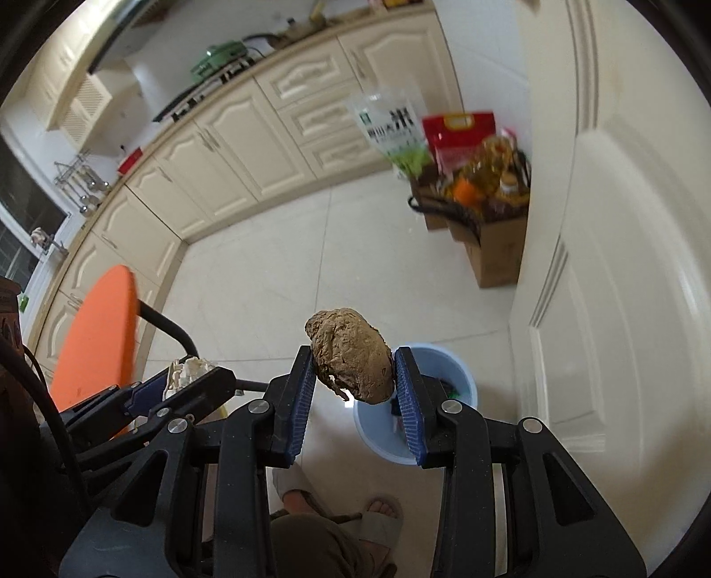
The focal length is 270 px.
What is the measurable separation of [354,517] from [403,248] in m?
0.94

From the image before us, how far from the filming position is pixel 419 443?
2.78 inches

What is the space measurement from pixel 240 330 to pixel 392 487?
0.88 m

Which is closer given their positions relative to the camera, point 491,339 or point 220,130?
point 491,339

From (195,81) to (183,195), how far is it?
738mm

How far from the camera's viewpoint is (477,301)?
80.5 cm

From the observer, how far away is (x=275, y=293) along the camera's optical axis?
1.16m

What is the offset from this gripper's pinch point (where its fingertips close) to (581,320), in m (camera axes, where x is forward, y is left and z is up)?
(0.111, -0.272, -0.003)

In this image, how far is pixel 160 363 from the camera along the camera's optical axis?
1261mm

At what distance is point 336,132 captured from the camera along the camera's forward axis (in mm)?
1144

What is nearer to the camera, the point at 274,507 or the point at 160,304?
the point at 274,507

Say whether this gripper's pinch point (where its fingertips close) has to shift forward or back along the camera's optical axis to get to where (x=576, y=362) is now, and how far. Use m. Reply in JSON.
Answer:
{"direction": "forward", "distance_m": 0.128}

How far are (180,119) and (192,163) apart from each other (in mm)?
290

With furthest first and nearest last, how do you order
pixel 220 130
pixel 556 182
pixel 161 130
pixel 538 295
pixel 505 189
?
pixel 161 130, pixel 220 130, pixel 505 189, pixel 538 295, pixel 556 182

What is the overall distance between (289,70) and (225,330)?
3.960 feet

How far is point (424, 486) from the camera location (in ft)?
1.87

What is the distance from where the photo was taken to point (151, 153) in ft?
3.75

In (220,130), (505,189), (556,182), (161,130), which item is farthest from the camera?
(161,130)

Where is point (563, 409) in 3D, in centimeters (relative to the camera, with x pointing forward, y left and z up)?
(28.9, -31.7, -18.3)

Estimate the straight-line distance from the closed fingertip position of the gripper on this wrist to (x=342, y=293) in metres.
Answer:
0.90

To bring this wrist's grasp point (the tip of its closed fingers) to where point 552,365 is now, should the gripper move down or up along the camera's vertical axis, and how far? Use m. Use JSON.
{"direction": "down", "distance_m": 0.096}

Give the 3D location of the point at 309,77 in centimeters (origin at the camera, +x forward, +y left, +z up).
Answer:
(90.5, 18.1, 89.4)

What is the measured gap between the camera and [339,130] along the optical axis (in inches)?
44.71

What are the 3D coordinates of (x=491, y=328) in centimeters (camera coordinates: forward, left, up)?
(74.2, -41.8, -12.3)

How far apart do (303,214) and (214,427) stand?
1.42 meters

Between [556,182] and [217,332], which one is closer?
[556,182]

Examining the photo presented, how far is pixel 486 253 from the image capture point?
2.228 ft
